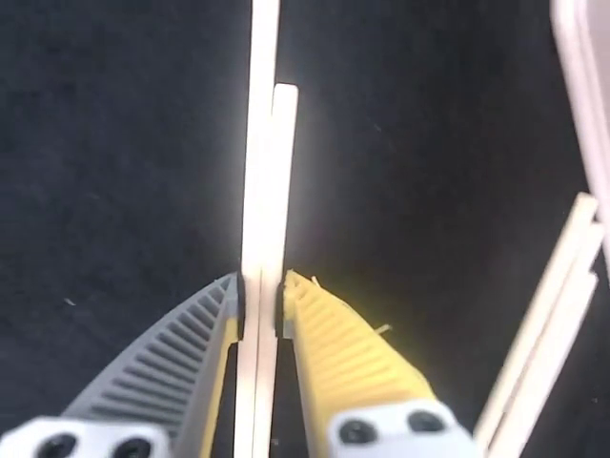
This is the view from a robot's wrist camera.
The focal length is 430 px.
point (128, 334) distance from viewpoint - 14.6 cm
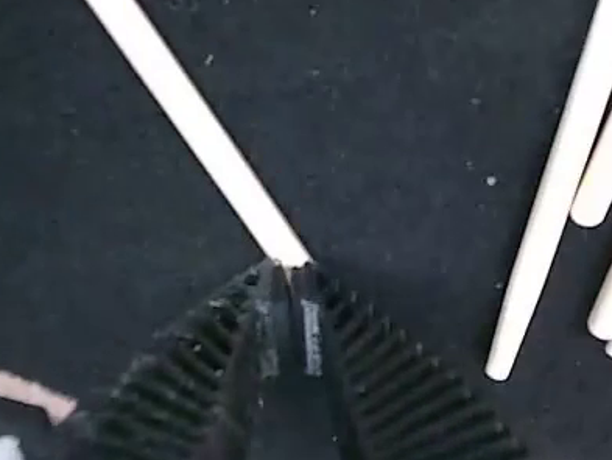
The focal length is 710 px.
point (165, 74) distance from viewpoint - 11.5 cm
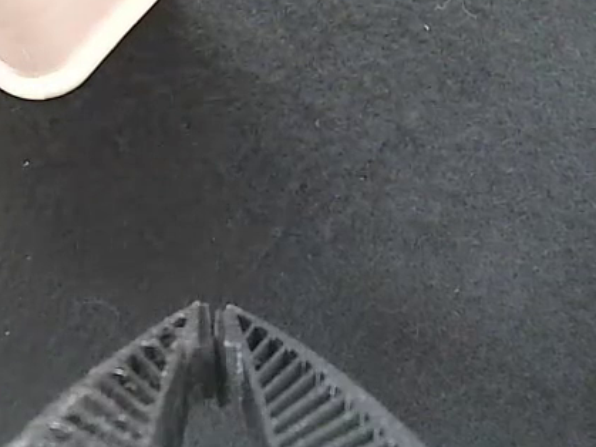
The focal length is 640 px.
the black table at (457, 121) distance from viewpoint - 20.8 cm
